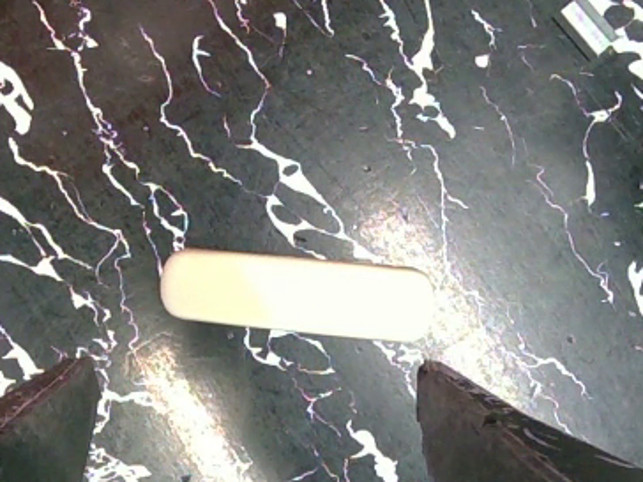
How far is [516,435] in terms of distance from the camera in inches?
3.95

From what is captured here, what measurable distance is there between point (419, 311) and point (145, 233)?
125 millimetres

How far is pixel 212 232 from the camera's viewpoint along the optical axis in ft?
0.992

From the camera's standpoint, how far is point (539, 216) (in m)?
0.316

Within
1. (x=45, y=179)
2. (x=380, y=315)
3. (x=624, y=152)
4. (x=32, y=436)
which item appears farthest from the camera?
(x=624, y=152)

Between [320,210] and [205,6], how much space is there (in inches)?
4.07

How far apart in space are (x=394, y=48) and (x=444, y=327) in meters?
0.125

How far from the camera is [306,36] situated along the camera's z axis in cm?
31.0

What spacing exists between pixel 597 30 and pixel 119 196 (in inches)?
8.82

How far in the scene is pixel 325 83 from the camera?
31.0 centimetres

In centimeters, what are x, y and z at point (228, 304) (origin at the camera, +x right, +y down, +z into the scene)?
(-3.5, 2.4, 25.9)

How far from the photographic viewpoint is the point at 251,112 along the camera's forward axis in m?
0.306

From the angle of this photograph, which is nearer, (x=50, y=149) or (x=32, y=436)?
(x=32, y=436)

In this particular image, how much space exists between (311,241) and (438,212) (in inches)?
2.27

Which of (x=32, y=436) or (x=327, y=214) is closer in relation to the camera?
(x=32, y=436)

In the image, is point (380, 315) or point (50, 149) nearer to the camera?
point (380, 315)

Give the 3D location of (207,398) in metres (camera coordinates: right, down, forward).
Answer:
(-0.051, 0.070, 0.299)

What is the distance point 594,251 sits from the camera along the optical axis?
31.7cm

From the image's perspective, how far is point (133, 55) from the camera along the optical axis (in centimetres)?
30.3

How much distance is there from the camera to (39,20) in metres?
0.299

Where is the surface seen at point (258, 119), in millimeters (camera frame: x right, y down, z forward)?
(-28, -53, 306)

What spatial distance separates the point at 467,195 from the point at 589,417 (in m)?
0.114

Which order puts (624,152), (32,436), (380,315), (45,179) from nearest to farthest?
(32,436) < (380,315) < (45,179) < (624,152)
